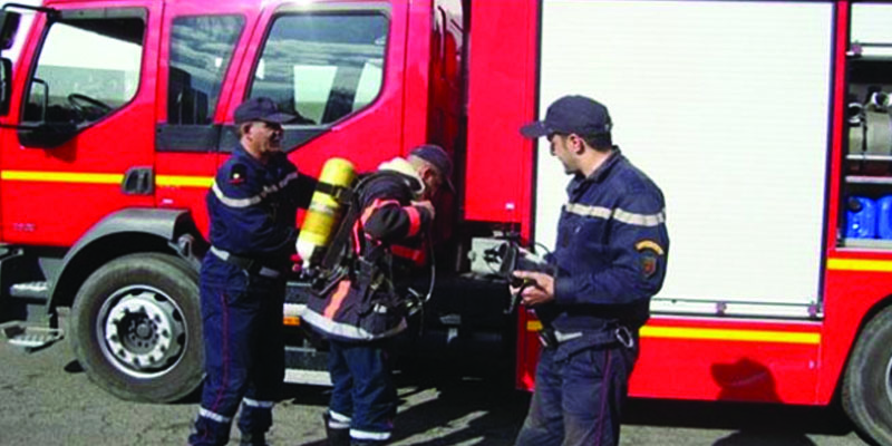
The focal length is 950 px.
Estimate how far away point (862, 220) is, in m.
4.812
